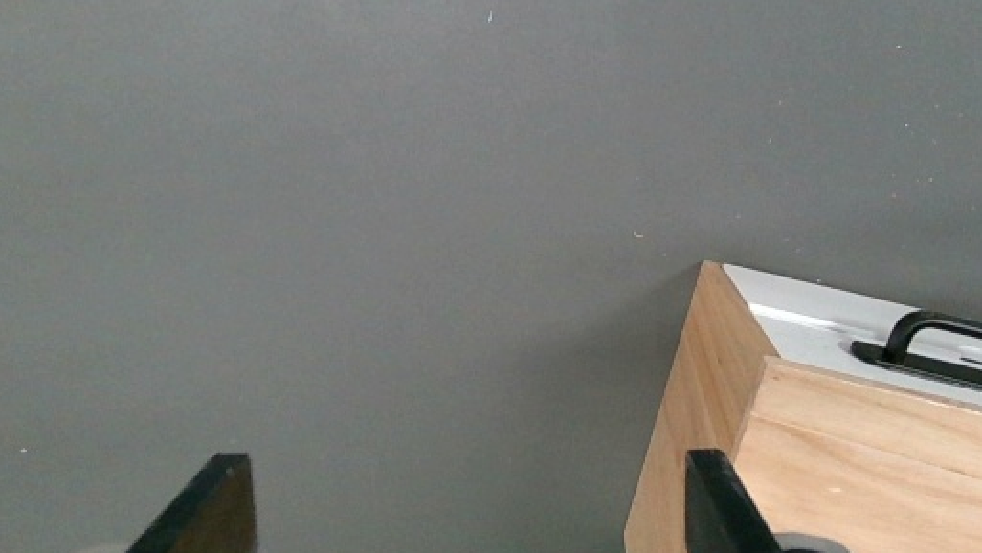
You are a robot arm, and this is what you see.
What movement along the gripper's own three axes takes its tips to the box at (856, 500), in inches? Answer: Head 7.5 in right, 4.2 in down and 8.8 in forward.
